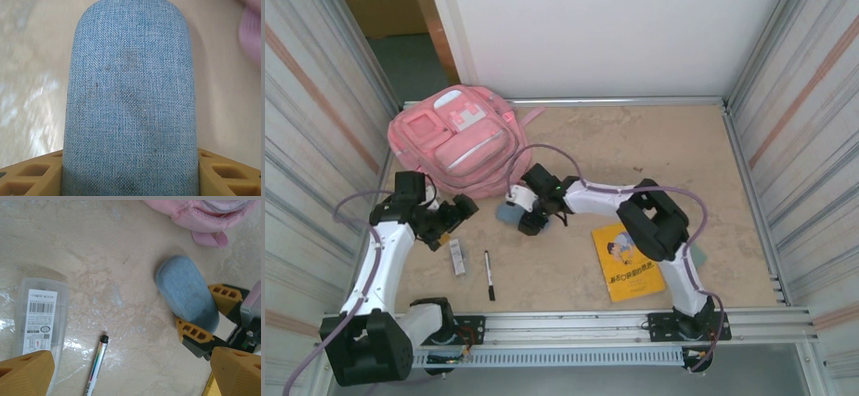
(1) to reach the pen located at [97, 367] do the jaws go right? Answer in JSON.
Solution: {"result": false}
(2) Before grasping, in my camera's picture, do I need to go up or down to point straight at the pen located at [97, 367]? Answer in JSON.
Solution: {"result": "down"}
(3) how far forward along the tool axis is the pen located at [97, 367] relative to the finger tips
Report lengths in centimetres. Answer in JSON.
Solution: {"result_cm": 7.9}
